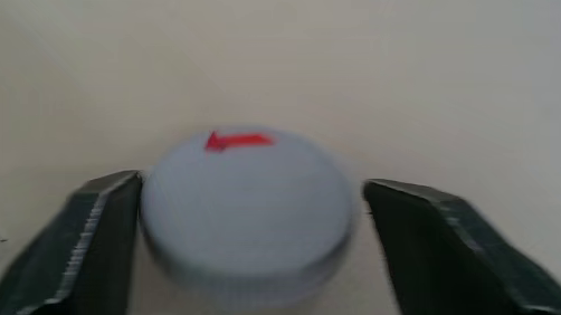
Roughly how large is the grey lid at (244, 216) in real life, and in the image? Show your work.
Real span ≈ 4.4 cm
Opposite edges: (142, 216), (354, 216)
Span in pixels = 354 − 142 = 212 px
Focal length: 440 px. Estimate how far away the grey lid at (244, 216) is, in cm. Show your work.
Distance = focal length × real span ÷ span in pixels = 440 × 4.4 ÷ 212 = 9.1 cm
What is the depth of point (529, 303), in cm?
5.9
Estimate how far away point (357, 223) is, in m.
0.116
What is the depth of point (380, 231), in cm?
9.3
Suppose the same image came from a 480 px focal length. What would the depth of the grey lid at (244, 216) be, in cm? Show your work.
Distance = focal length × real span ÷ span in pixels = 480 × 4.4 ÷ 212 = 10.0 cm
